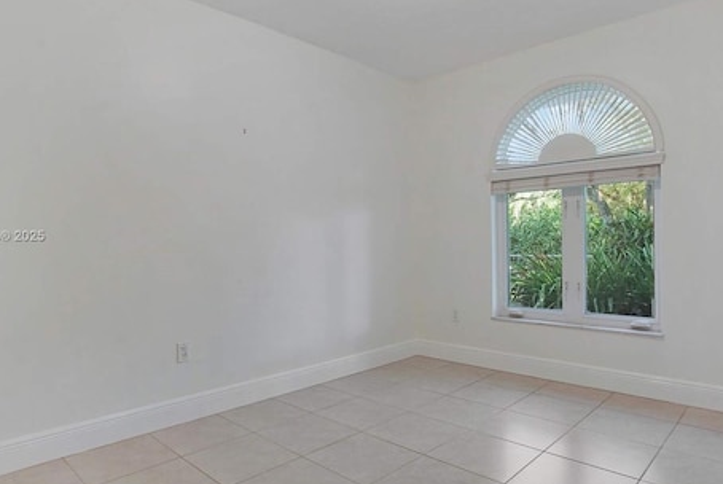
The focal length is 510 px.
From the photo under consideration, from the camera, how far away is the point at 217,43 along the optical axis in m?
3.35

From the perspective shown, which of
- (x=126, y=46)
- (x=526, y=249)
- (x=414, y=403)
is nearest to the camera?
(x=126, y=46)

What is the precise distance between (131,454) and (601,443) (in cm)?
252

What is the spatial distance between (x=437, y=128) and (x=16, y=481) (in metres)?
3.98

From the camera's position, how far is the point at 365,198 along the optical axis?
4.45m

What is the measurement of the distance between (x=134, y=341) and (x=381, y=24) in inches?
105

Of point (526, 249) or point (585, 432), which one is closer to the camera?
point (585, 432)

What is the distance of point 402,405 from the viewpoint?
342cm

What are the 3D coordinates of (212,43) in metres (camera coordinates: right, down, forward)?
(-0.98, -1.31, 3.32)

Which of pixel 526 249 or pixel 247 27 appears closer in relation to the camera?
pixel 247 27

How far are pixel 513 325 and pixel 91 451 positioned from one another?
3137 mm

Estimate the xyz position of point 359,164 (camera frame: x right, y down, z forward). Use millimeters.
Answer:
(-22, -670, 4385)

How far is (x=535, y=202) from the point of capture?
425 centimetres

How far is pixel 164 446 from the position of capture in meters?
2.79

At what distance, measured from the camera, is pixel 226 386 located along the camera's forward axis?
3364mm

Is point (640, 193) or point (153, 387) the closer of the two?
point (153, 387)

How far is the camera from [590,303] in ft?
13.0

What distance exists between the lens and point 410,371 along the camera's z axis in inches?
168

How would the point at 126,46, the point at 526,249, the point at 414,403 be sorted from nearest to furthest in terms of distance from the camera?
the point at 126,46 → the point at 414,403 → the point at 526,249

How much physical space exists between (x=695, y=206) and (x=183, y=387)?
348cm

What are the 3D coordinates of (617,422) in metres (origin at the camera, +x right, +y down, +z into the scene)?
(1.53, 1.08, 3.08)

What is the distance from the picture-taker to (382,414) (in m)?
3.25

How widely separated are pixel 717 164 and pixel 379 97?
260cm
